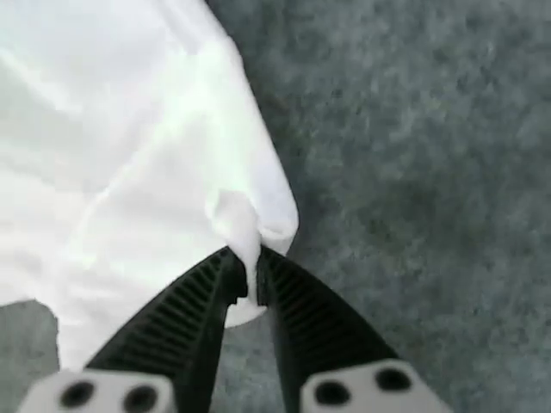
Depth to pixel column 517, row 233, please.
5.4 in
Is pixel column 523, row 196 nearer the camera than pixel column 509, row 314, or is it the reverse?
Pixel column 523, row 196
What distance is pixel column 186, row 353 from the camera at?
3.4 in
Is pixel column 109, row 378 further away from the camera than pixel column 200, row 172? Reply YES or NO.
NO
I'd like to know the distance between pixel column 517, row 233 and pixel column 399, row 26.
3.3 in
What's the camera's distance to pixel column 399, row 26?
4.2 in
